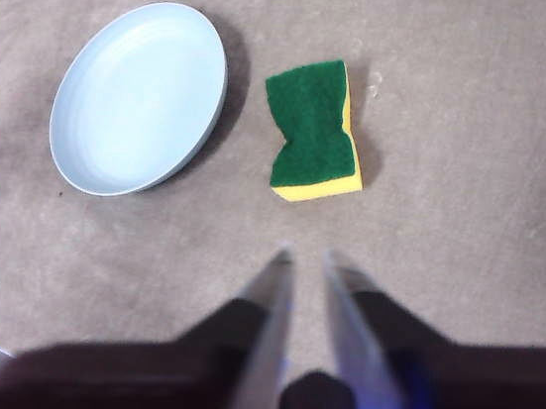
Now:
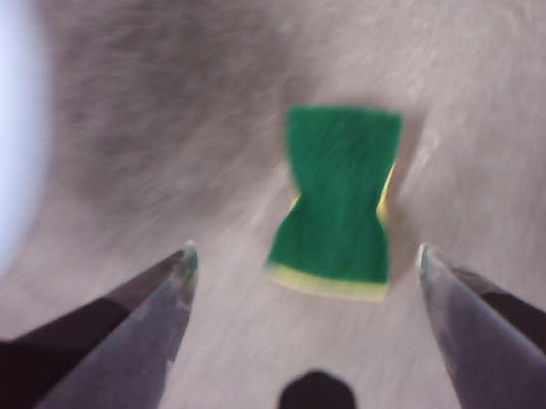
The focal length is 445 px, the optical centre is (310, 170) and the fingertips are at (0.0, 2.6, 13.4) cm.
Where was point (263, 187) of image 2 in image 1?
[264, 148]
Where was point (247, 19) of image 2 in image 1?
[230, 41]
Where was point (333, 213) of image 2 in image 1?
[310, 139]
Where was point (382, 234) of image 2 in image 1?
[345, 139]
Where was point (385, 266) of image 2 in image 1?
[353, 159]
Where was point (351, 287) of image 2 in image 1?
[334, 183]
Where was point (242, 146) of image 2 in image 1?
[243, 125]
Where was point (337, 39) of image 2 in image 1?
[295, 33]
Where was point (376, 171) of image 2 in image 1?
[334, 100]
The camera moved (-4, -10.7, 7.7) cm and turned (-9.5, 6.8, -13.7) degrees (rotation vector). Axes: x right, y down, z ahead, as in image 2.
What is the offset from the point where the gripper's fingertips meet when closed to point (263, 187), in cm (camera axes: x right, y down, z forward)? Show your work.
In image 1: (264, 148)
Lens distortion: small
Corrected for the turn = (264, 148) rotated by (9.5, -6.8, 13.7) degrees = (224, 55)
Shift in y = 55 - 187 = -132 px
Pixels from centre = 55 - 170 = -115 px
Depth = (focal length × move down - pixels from centre × move ahead) / shift = (445 × (-10.7) - (-115) × 7.7) / (-132) = (-4761.5 - (-885.5)) / (-132) = -3876 / (-132) = 29.4 cm
Right of the camera = (x - centre x) × depth / focal length = (263 - 310) × 29.4 / 445 = -3.1 cm
Down from the camera = (y - centre y) × depth / focal length = (187 - 170) × 29.4 / 445 = 1.1 cm
Offset = (right, down, depth) - fingertips = (-3.1, 1.1, 29.4) - (0.0, 2.6, 13.4) = (-3.1, -1.5, 16.0) cm
Would closing now pinch that exact spot? no
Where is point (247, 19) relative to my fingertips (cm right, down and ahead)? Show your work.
In image 1: (230, 41)
Lens distortion: small
Corrected for the turn = (230, 41) rotated by (9.5, -6.8, 13.7) degrees = (213, -72)
Shift in y = -72 - 19 = -91 px
Pixels from centre = -72 - 170 = -242 px
Depth = (focal length × move down - pixels from centre × move ahead) / shift = (445 × (-10.7) - (-242) × 7.7) / (-91) = (-4761.5 - (-1863.4)) / (-91) = -2898.1 / (-91) = 31.8 cm
Right of the camera = (x - centre x) × depth / focal length = (247 - 310) × 31.8 / 445 = -4.5 cm
Down from the camera = (y - centre y) × depth / focal length = (19 - 170) × 31.8 / 445 = -10.8 cm
Offset = (right, down, depth) - fingertips = (-4.5, -10.8, 31.8) - (0.0, 2.6, 13.4) = (-4.5, -13.4, 18.4) cm
Would closing now pinch that exact spot? no
